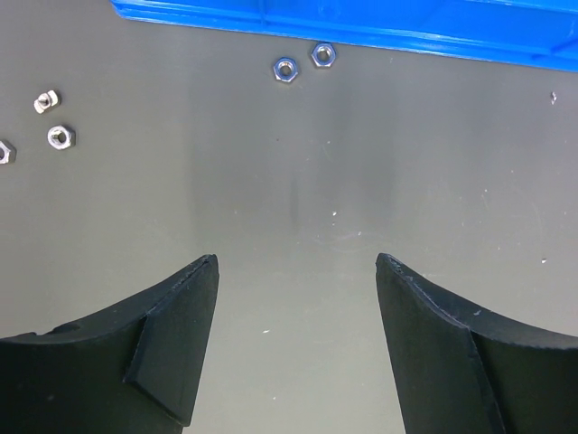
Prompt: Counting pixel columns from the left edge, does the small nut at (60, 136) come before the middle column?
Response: yes

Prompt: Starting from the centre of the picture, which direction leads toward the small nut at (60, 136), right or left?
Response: left

